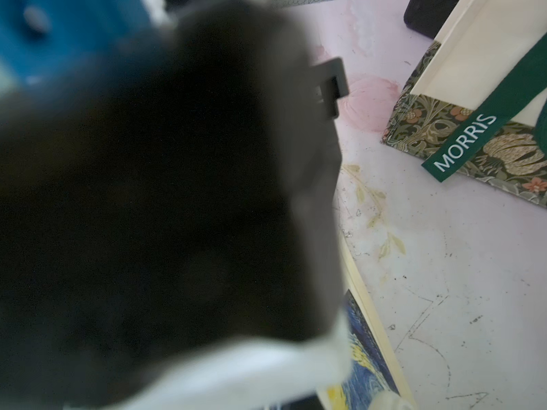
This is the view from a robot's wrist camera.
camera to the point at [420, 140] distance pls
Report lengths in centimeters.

36.4

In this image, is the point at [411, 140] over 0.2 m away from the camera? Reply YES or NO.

YES

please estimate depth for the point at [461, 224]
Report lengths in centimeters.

34.8

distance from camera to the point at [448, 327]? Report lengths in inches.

12.5

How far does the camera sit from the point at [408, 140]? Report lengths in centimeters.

37.3

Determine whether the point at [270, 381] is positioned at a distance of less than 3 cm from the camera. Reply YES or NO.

NO

